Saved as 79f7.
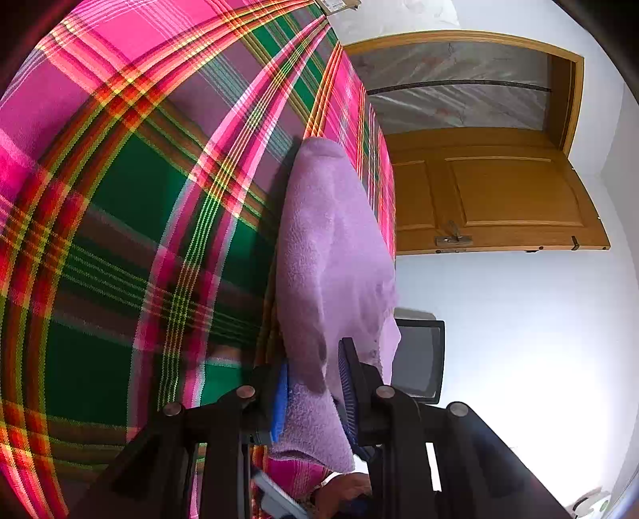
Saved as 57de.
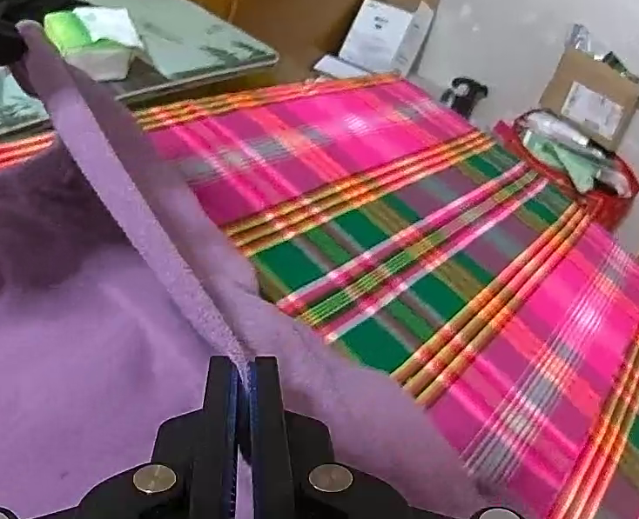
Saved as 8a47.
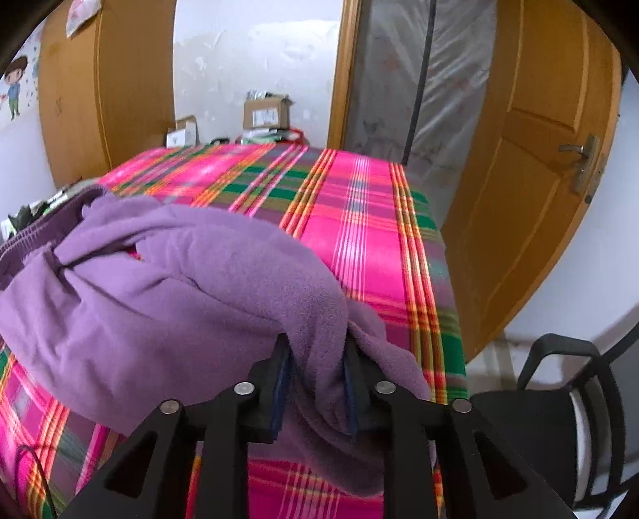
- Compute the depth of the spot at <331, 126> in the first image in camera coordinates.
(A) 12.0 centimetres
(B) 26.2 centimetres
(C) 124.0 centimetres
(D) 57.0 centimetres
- B
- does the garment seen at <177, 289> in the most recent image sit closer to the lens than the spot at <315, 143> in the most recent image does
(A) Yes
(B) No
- A
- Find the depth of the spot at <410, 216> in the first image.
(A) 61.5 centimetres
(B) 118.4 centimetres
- B
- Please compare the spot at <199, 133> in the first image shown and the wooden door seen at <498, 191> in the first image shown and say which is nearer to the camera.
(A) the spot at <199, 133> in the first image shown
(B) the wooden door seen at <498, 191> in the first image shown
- A
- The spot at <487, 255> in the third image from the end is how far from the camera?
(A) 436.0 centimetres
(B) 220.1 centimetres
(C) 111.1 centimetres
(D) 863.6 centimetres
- C
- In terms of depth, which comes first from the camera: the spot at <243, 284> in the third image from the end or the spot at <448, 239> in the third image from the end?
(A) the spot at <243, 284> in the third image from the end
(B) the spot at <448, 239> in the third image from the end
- A
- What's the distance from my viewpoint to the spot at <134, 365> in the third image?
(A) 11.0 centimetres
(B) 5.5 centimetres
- A
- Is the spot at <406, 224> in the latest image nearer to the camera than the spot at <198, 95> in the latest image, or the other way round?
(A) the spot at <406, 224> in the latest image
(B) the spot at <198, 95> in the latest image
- A
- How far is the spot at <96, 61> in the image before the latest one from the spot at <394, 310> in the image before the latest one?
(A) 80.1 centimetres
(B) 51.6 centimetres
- B
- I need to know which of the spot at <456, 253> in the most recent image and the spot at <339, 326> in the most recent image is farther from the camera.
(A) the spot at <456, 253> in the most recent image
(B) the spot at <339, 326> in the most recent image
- A
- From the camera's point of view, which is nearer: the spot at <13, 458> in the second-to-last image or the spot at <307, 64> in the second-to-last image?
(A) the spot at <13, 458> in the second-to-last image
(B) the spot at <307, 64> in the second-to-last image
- A
